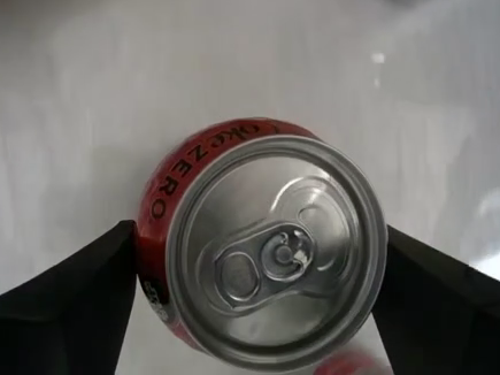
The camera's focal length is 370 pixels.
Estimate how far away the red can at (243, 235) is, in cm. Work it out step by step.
Physical size ≈ 6.0 cm
Opposite edges: (145, 195), (378, 292)
Apparent size = √((378 − 145)² + (292 − 195)²) = 252 px
Depth = focal length × physical size / apparent size = 370 × 6.0 / 252 = 8.8 cm
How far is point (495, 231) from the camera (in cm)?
24.6
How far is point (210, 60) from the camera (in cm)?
20.1
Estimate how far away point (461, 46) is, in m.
0.235
